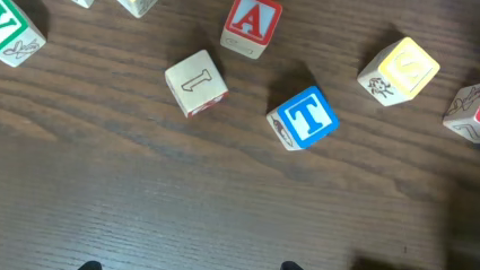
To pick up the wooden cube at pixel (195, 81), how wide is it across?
1.2 inches

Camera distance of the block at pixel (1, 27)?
8.9 inches

